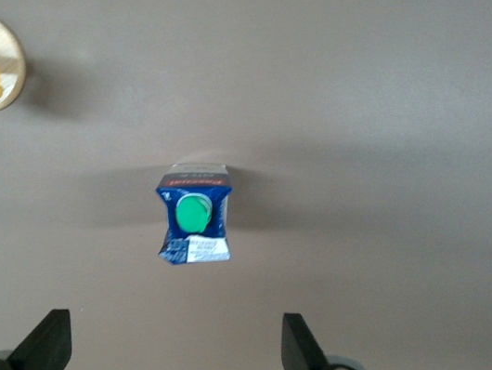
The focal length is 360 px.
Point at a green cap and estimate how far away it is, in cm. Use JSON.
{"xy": [193, 206], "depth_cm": 31.9}
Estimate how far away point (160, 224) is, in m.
0.534
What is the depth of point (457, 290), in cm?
54.6
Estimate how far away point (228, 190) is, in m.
0.337
